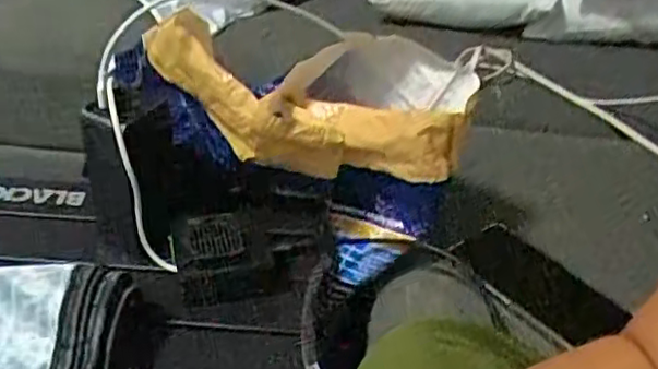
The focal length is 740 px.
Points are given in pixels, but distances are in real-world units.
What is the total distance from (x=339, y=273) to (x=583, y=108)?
0.444 meters

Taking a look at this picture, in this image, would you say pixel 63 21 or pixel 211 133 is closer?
pixel 211 133

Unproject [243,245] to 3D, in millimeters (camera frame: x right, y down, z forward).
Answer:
(-70, 50, 603)

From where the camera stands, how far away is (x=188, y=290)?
1.855 feet

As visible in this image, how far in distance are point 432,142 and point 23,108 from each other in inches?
25.21

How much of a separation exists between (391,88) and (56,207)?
1.065ft

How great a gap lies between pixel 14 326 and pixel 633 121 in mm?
740

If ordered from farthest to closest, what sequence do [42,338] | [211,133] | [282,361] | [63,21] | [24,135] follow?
[63,21]
[24,135]
[211,133]
[282,361]
[42,338]

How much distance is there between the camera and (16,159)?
1.080 metres

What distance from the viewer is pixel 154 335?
53.3 cm

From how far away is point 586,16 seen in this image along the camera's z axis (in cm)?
106.8

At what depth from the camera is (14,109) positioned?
0.995 meters

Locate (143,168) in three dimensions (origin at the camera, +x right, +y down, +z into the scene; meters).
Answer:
(-0.143, -0.012, 0.565)

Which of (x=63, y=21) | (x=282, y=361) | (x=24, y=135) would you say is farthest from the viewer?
(x=63, y=21)

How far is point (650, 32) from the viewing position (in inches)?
41.66

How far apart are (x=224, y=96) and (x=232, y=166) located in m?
0.084

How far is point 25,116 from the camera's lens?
100.8 centimetres

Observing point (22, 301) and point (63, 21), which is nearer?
point (22, 301)

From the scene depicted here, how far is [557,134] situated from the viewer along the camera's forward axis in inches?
36.27

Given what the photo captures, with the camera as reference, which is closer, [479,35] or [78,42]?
[479,35]

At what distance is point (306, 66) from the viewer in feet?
2.090

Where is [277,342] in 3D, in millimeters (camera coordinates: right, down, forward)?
(-39, 119, 555)

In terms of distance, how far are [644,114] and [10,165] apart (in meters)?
0.879
